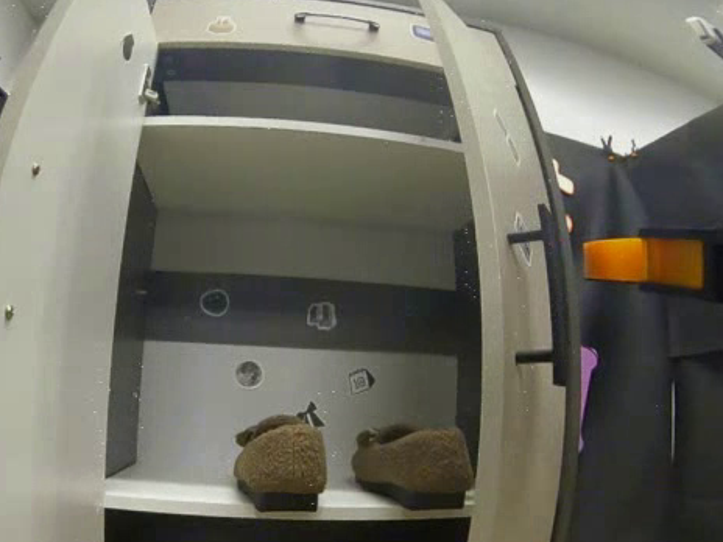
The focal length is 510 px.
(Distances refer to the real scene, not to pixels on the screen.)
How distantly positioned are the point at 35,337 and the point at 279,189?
0.467 metres

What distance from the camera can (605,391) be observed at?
1.086m

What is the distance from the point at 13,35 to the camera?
1.742m

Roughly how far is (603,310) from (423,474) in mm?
918

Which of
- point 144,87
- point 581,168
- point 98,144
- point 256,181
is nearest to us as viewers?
point 98,144

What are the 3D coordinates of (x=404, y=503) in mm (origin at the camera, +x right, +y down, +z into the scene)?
(51, 244, 426)

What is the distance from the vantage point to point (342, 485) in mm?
530

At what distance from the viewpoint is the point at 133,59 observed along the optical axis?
0.444 meters

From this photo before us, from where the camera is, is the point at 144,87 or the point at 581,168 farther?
the point at 581,168

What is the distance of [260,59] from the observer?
1.980 ft

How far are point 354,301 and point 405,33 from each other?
17.94 inches

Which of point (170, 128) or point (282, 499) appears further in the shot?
point (170, 128)

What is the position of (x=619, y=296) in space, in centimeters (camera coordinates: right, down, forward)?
(66.6, 2.9, 116.2)

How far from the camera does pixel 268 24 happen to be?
0.589 metres

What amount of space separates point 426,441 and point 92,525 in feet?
1.019

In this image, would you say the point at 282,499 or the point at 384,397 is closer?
the point at 282,499

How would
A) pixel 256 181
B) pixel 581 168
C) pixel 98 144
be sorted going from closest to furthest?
pixel 98 144
pixel 256 181
pixel 581 168

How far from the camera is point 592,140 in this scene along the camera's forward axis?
142.5cm

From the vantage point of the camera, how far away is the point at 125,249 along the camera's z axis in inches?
20.30

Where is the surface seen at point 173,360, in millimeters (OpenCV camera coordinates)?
(-266, 141, 662)

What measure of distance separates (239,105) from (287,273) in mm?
300

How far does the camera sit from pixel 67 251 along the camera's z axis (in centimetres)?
30.1

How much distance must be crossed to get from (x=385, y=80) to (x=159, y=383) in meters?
0.584
